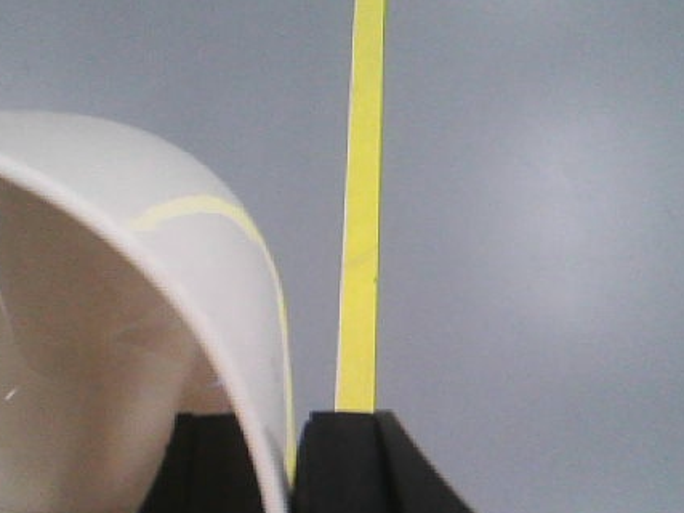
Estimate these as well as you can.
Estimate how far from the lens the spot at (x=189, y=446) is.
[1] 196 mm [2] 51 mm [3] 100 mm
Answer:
[3] 100 mm
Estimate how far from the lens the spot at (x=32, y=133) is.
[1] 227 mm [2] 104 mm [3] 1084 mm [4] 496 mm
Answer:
[2] 104 mm
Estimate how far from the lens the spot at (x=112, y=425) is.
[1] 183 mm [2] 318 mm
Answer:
[1] 183 mm
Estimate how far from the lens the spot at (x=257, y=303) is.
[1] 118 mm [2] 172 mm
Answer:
[1] 118 mm
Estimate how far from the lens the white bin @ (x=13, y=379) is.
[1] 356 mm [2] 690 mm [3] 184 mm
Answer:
[3] 184 mm
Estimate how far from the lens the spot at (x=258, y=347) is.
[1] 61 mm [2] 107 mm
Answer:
[2] 107 mm
